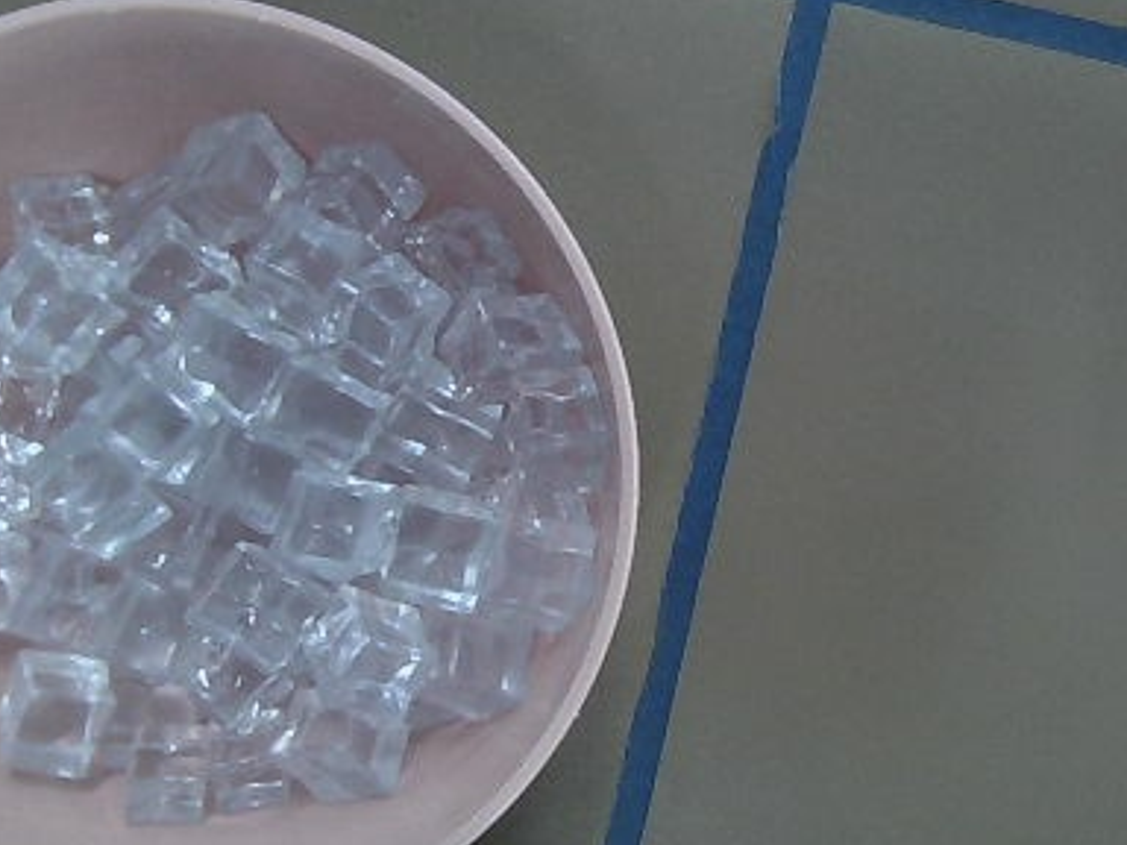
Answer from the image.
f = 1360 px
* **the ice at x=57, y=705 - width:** 2.5 cm
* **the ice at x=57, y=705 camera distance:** 33.5 cm
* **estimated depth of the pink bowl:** 30.7 cm
